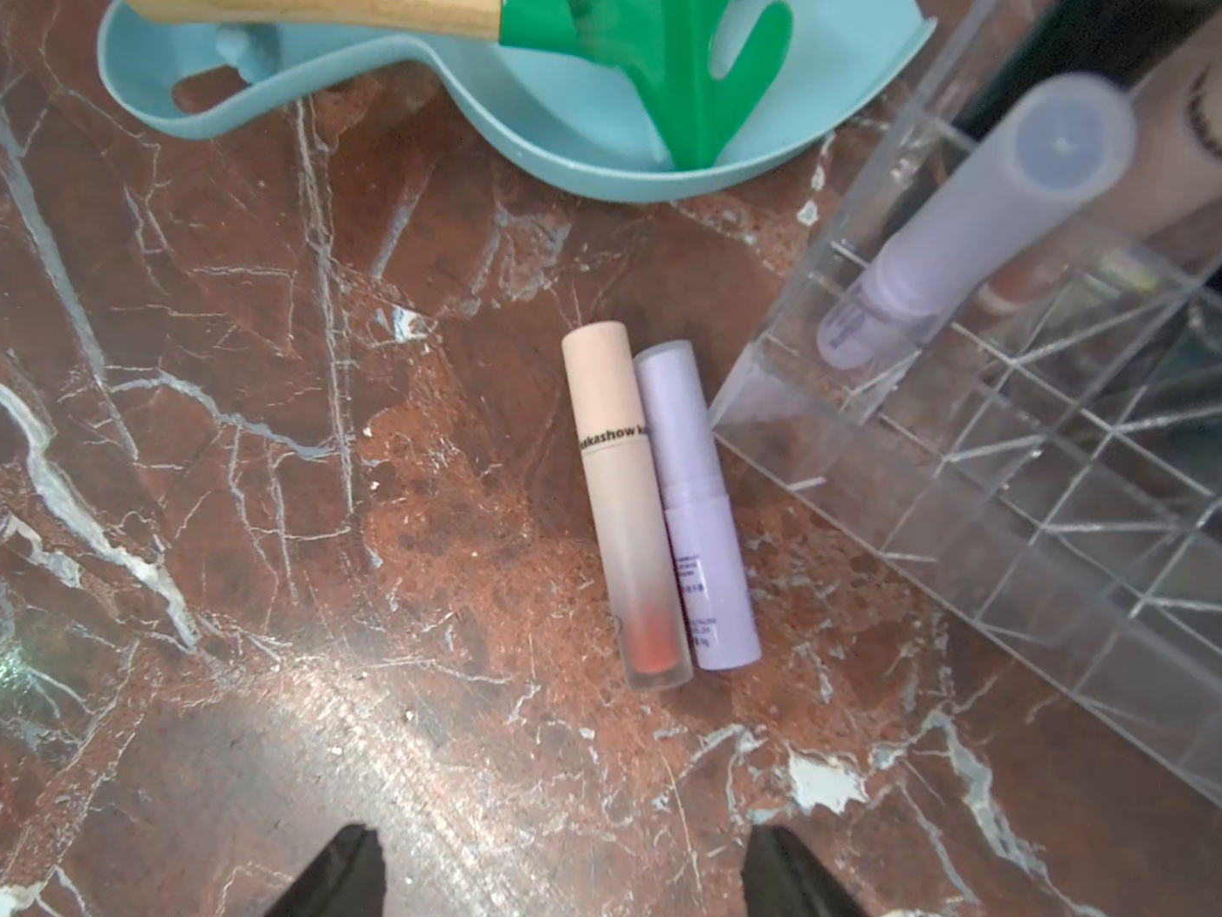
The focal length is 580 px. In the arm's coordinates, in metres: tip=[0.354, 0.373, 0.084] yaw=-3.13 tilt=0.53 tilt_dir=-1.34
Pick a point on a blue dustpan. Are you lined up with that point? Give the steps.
Blue dustpan: pixel (559, 112)
Spot straight below the gripper: (595, 718)
Gap right in the picture ≈ -0.010 m
Gap up in the picture ≈ 0.165 m
Picture right, in the arm's axes = (cos(yaw), sin(yaw)) = (cos(-3.13), sin(-3.13)) = (-1.000, -0.012)
Picture up, in the arm's axes = (-sin(yaw), cos(yaw)) = (0.012, -1.000)
Move = gap right · picture right + gap up · picture up = -0.010 · (-1.000, -0.012) + 0.165 · (0.012, -1.000) = (0.012, -0.165) m
Goal = tip + move = (0.354, 0.373) + (0.012, -0.165) = (0.366, 0.208) m
Length of the move = √(0.012² + (-0.165)²) = 0.165 m
Lined up (within 0.02 m)? 0.165 ≥ 0.02, so no
